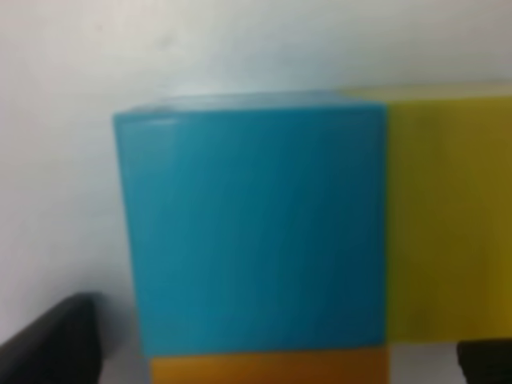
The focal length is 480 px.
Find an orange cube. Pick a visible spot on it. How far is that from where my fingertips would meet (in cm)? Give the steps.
Where the fingertips would meet: at (273, 318), depth ≈ 12.0 cm
Orange cube: at (268, 370), depth ≈ 7.9 cm
Forward = object depth - fingertip depth = 7.9 - 12.0 = -4.1 cm
Right of the fingertips ≈ -0.2 cm
Down from the fingertips ≈ -0.2 cm
Total distance = sqrt(forward^2 + right^2 + down^2) = sqrt((-4.1)^2 + (-0.2)^2 + (-0.2)^2) = 4.1 cm
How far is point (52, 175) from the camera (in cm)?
11.1
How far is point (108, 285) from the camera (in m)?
0.119
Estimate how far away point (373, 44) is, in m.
0.108
